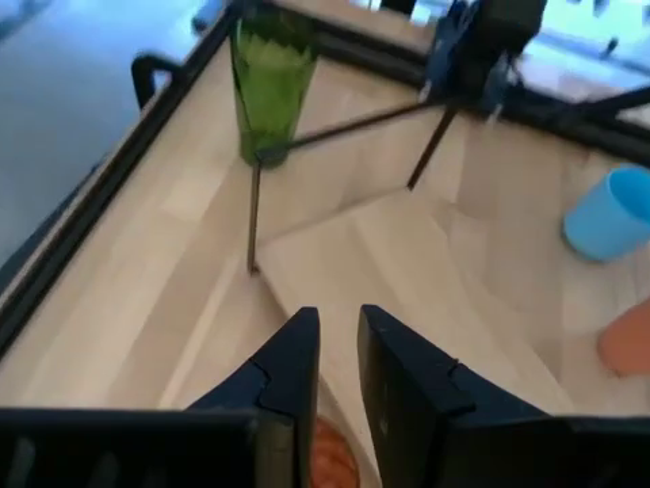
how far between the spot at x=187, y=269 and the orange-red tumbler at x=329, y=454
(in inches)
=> 9.7 inches
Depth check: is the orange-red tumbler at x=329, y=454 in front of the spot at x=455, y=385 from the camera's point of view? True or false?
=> false
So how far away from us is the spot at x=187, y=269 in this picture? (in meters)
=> 0.454 meters
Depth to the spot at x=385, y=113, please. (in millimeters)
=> 628 millimeters
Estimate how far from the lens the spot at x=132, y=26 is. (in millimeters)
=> 1927 millimeters
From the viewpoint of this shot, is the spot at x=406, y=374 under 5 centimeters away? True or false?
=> false
